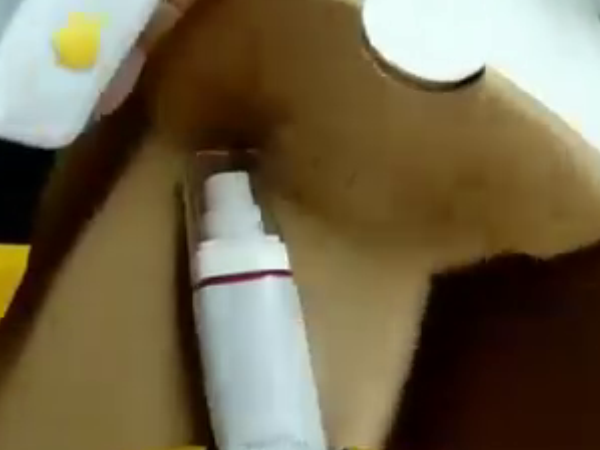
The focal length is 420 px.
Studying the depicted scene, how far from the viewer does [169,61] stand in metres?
0.108

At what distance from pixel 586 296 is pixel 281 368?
0.279 ft

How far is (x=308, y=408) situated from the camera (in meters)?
0.101

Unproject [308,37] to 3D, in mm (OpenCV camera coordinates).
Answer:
(2, -41, 87)

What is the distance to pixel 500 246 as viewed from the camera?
118 mm

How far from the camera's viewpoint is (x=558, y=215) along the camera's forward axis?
0.096 meters

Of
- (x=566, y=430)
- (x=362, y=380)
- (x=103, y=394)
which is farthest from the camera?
(x=362, y=380)

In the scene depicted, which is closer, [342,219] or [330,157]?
[330,157]

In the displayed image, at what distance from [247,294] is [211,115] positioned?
55 millimetres

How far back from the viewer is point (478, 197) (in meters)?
0.106

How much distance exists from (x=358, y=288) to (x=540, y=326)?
0.213 feet

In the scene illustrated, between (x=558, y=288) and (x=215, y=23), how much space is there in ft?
0.382

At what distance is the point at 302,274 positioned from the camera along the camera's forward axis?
0.144 meters

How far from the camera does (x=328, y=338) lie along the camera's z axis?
137mm

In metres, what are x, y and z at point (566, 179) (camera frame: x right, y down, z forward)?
(0.064, -0.012, 0.086)

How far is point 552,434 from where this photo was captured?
8.0 centimetres

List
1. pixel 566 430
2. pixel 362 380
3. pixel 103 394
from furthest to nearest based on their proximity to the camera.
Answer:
pixel 362 380, pixel 103 394, pixel 566 430

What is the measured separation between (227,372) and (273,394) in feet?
0.043

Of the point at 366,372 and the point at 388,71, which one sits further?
the point at 366,372

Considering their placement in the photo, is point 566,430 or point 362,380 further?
point 362,380

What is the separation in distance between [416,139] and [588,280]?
0.062m

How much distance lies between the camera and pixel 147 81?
0.393 feet

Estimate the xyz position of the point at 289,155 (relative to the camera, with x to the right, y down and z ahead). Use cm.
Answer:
(-0.3, -2.1, 12.7)
